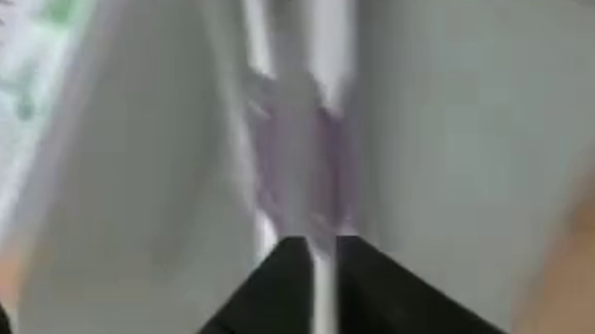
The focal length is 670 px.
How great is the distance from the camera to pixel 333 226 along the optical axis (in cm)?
24.5

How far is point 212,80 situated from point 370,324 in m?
0.183

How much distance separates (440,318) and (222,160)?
210 millimetres

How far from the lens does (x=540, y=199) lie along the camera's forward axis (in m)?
0.221

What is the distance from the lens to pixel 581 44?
215mm

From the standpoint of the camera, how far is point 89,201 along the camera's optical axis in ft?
0.783

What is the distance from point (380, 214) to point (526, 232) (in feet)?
0.170

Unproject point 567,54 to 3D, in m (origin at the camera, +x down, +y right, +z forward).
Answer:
(-0.036, 0.086, 0.217)

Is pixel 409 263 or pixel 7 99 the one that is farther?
pixel 7 99

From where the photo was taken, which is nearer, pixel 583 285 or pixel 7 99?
pixel 583 285

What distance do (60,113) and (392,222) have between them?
0.124 meters

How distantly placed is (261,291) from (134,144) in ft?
0.559

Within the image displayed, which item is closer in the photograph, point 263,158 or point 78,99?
point 78,99

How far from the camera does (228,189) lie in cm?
27.9

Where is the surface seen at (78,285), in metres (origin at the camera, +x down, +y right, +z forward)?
(0.045, -0.082, 0.245)

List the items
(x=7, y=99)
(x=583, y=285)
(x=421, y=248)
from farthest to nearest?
(x=7, y=99) → (x=421, y=248) → (x=583, y=285)

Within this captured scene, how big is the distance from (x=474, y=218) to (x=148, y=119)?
0.395 feet

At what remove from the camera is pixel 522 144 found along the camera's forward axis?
8.80 inches

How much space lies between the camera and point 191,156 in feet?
0.880

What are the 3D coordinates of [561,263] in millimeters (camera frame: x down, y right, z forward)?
(30, 83, 217)

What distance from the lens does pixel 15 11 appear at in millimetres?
345

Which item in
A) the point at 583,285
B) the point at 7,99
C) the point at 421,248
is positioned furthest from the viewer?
the point at 7,99

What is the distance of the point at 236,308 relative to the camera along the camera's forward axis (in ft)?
0.252
